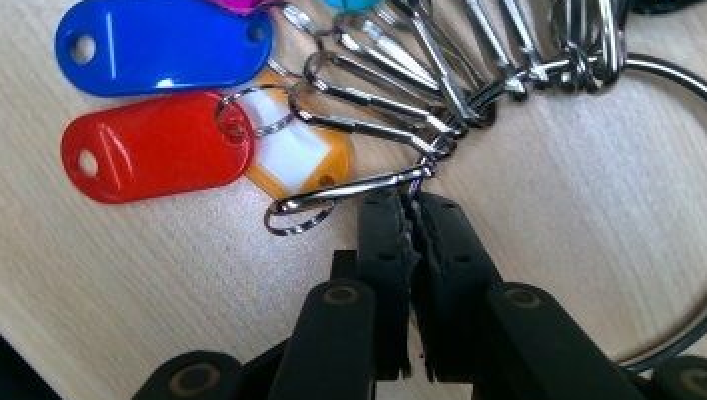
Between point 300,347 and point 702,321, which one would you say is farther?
point 702,321

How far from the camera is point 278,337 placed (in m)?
0.118

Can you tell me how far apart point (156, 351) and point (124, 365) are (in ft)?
0.035

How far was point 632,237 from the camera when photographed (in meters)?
0.108

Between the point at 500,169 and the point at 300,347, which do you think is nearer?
the point at 300,347

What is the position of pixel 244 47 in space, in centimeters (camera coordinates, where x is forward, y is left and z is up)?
(10.0, 2.4, 3.4)

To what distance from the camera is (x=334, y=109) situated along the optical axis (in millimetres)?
105

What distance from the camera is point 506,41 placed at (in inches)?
3.91

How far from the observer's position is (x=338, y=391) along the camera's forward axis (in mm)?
53

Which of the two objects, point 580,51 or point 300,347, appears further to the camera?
point 580,51

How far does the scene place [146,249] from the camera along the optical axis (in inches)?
4.48

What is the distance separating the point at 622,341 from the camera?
11.6 cm

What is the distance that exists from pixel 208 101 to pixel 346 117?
3.2 cm

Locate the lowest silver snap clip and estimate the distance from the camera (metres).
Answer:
(352, 189), 0.096 metres

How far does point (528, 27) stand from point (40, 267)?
0.444 ft

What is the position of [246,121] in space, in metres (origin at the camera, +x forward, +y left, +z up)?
(0.103, 0.025, 0.018)

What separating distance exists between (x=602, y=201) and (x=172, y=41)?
10.9 cm

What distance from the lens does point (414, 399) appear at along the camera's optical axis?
120 millimetres
